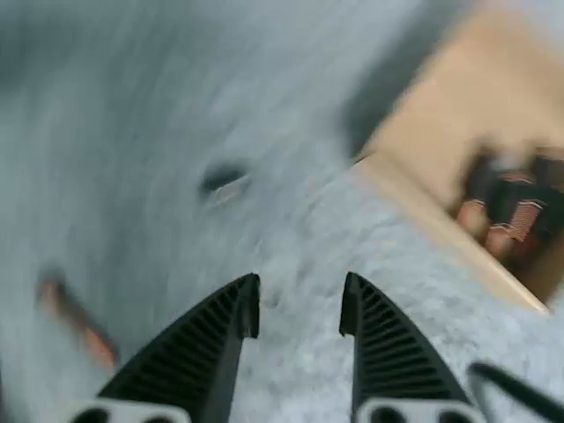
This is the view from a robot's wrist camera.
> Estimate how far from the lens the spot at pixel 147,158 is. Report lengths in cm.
27.9 cm.
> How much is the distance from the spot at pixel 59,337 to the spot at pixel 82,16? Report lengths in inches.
8.8 in.
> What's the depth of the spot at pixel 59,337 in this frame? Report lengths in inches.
10.6 in.
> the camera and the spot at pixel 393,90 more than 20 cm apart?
Yes.
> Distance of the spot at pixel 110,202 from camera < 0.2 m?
No.
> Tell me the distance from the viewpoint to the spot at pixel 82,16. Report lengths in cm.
28.1 cm.
